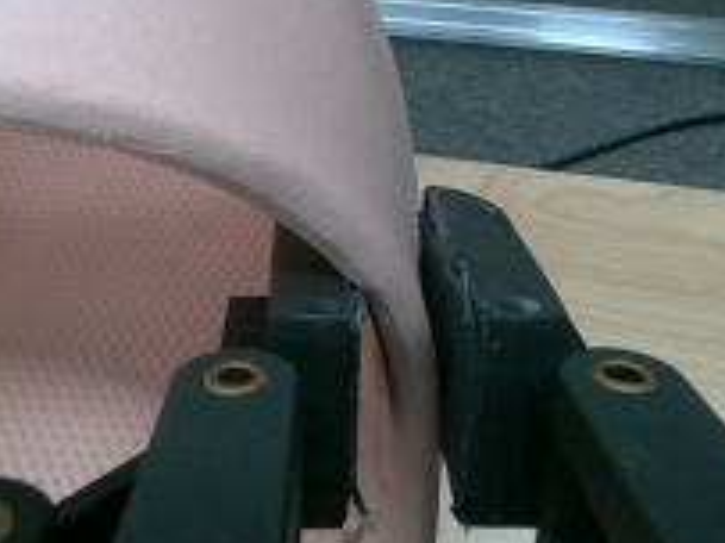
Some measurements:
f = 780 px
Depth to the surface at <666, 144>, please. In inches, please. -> ~43.8 in
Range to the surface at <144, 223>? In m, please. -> ~0.169 m
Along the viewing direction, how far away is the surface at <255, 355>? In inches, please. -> ~2.9 in
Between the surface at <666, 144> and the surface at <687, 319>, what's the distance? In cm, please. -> ~85.7 cm
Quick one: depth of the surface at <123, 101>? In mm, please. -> ~72 mm
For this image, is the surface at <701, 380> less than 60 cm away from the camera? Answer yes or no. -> Yes
